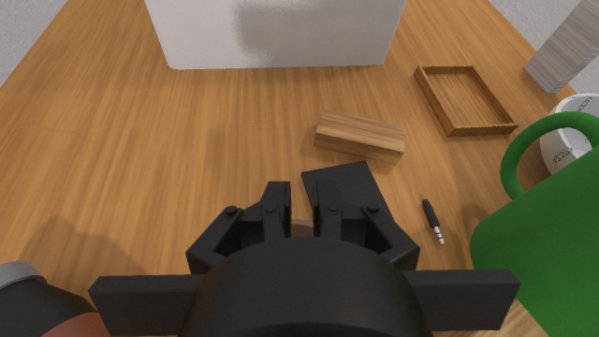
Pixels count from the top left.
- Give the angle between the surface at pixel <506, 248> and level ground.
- approximately 90 deg
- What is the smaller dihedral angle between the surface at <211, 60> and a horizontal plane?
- approximately 90 deg
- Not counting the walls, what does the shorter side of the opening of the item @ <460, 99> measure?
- approximately 6.2cm
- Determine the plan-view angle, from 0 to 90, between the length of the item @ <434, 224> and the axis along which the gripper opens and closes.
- approximately 84 deg
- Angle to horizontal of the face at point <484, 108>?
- approximately 0 deg
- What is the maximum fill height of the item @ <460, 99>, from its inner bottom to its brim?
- approximately 1.0cm
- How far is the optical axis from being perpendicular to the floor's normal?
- approximately 56 deg
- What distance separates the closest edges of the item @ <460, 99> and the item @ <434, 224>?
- approximately 8.2cm
